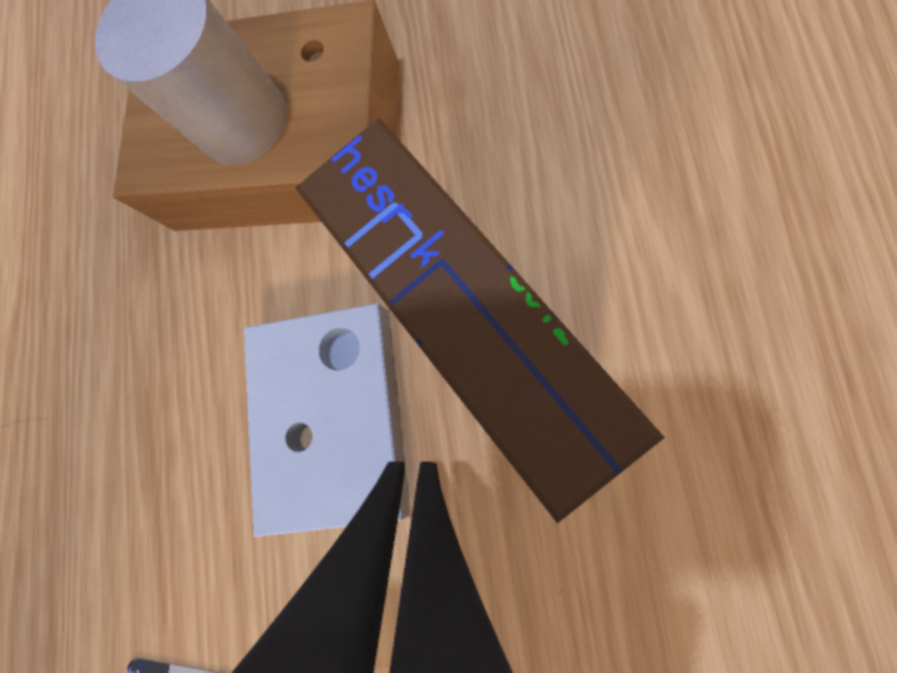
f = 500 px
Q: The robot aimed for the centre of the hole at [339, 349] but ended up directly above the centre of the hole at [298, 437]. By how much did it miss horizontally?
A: 3 cm
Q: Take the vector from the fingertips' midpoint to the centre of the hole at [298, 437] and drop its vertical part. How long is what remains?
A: 4 cm
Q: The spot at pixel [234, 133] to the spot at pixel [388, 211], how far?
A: 9 cm
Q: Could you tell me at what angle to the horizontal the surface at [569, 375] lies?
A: 0 degrees
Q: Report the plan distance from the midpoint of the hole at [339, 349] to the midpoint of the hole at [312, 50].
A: 9 cm
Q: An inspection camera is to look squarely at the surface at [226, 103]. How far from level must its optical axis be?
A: 0 degrees
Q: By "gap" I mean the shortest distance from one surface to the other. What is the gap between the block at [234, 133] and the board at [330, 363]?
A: 3 cm
